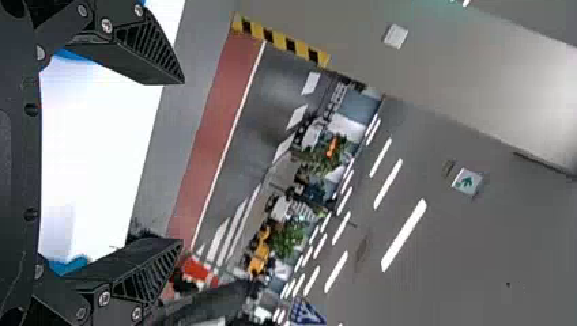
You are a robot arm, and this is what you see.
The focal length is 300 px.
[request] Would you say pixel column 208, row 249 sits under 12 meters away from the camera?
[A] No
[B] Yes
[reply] [B]
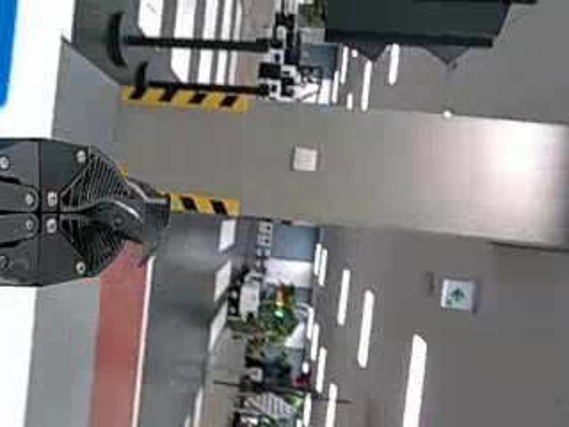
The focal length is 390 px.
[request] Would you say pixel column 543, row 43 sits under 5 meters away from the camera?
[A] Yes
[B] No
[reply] [A]
